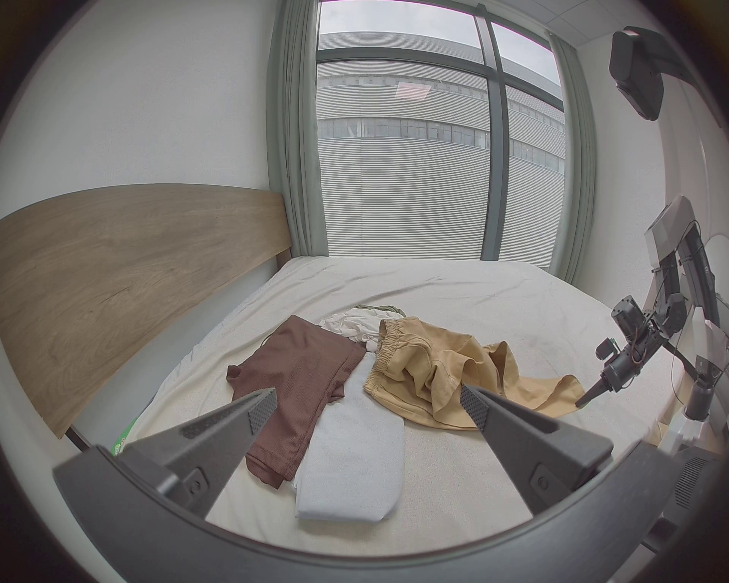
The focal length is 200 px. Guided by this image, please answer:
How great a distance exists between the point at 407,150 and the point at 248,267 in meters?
1.335

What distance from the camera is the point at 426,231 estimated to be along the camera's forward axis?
147.4 cm

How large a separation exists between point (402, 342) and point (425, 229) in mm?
1280

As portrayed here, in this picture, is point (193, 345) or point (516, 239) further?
point (516, 239)

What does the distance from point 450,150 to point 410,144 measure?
0.320 meters

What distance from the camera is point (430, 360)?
1.213 ft

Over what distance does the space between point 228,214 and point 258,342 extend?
56.5 cm

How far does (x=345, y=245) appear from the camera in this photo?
1496mm

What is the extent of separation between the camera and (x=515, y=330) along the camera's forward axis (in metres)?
0.559

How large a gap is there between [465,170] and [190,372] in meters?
1.931

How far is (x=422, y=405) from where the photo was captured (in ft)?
1.138

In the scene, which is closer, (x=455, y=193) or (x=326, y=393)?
(x=326, y=393)

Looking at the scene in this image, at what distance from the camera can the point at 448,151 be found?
1243 mm

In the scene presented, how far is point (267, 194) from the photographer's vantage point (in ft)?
3.336

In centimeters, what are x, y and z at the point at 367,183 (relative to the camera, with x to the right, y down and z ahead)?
(2.1, -79.5, 134.5)

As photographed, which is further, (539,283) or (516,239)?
(516,239)

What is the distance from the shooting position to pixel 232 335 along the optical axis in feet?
1.755

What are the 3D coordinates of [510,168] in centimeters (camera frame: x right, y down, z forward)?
(115.0, -97.5, 117.6)

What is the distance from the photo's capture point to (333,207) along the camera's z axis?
1.395m

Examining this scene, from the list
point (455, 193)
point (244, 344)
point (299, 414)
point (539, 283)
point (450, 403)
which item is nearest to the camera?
point (299, 414)

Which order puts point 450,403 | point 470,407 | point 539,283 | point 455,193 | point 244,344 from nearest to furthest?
point 470,407, point 450,403, point 244,344, point 539,283, point 455,193

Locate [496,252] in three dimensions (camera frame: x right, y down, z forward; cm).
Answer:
(108.2, -32.5, 142.4)

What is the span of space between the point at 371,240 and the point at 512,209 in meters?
1.192
